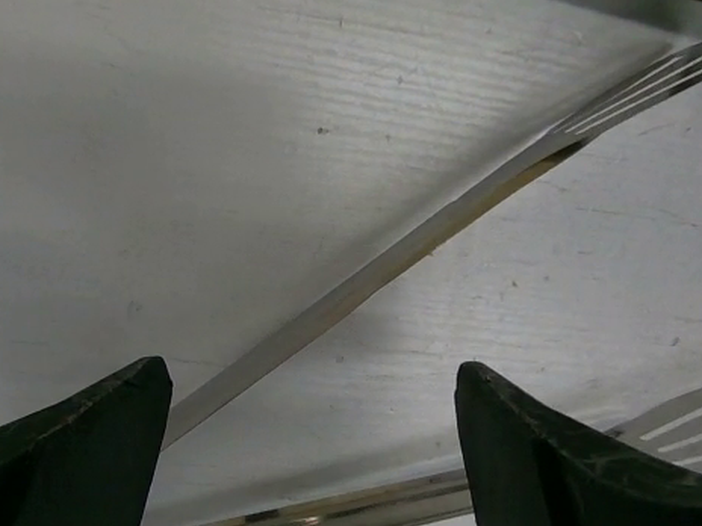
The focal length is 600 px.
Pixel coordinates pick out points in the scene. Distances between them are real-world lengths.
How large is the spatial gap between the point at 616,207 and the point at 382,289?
0.078 m

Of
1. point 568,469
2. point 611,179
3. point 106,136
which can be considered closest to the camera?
point 568,469

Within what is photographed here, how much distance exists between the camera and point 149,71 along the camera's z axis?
0.161m

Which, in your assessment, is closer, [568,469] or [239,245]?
[568,469]

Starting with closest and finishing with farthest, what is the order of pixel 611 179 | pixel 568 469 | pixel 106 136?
pixel 568 469, pixel 106 136, pixel 611 179

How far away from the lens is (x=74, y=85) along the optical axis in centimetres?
15.9

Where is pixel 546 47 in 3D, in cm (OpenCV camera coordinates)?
(5.6, -6.1, 17.6)

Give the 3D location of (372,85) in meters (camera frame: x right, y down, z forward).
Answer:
(0.006, -0.050, 0.171)

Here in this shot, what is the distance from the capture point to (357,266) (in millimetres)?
182

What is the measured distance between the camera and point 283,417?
189mm

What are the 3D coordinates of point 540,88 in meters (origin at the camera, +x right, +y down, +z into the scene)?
(0.055, -0.050, 0.178)

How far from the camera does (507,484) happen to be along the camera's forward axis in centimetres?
10.3

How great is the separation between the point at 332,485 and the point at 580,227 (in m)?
0.117

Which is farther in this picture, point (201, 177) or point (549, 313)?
point (549, 313)

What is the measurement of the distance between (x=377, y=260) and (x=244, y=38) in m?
0.073

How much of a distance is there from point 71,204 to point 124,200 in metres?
0.015

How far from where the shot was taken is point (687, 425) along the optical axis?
0.213 metres

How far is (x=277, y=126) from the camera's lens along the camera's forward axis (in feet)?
0.556

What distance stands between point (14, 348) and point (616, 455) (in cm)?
16.4

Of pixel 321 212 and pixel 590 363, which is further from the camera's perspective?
pixel 590 363

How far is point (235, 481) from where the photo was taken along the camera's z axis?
0.629 ft

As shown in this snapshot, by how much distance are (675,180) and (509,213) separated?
5.5 centimetres

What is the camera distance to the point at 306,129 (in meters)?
0.171
